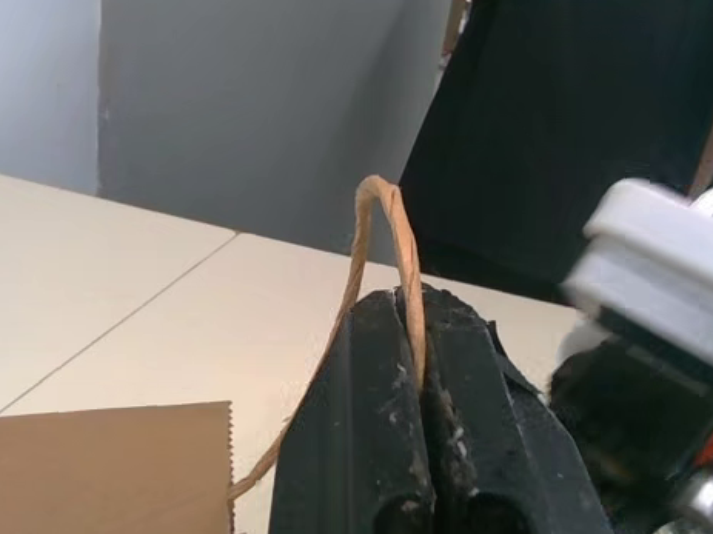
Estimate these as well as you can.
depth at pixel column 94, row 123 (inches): 36.8
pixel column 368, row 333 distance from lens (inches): 2.9
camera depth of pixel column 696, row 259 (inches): 4.4
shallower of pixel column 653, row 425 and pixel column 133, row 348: pixel column 653, row 425
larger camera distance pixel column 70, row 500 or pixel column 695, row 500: pixel column 695, row 500
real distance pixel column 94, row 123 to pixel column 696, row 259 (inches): 38.2
